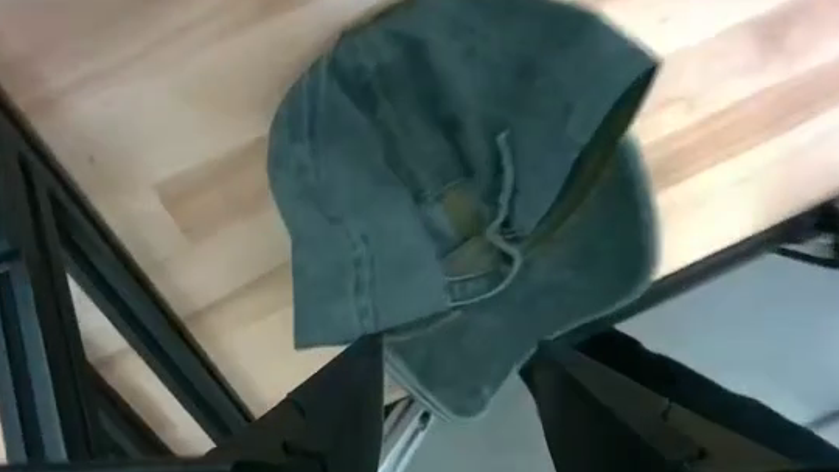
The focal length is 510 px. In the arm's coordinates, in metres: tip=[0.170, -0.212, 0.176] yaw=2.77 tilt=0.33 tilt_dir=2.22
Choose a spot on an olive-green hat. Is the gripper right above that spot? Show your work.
Olive-green hat: at (463, 191)
Going straight down, the gripper lands at: (353, 158)
Gap right in the image ~ 0.054 m
Gap up in the image ~ -0.021 m
Image right, in the arm's axes = (cos(yaw), sin(yaw)) = (cos(2.77), sin(2.77)) = (-0.932, 0.363)
Image up, in the arm's axes = (-sin(yaw), cos(yaw)) = (-0.363, -0.932)
Move = gap right * image right + gap up * image up = 0.054 * (-0.932, 0.363) + (-0.021) * (-0.363, -0.932) = (-0.043, 0.039) m
Target = tip + move = (0.170, -0.212) + (-0.043, 0.039) = (0.127, -0.173) m
Distance to move = sqrt((-0.043)**2 + 0.039**2) = 0.058 m
Lined up (within 0.02 m)? 0.058 >= 0.02, so no
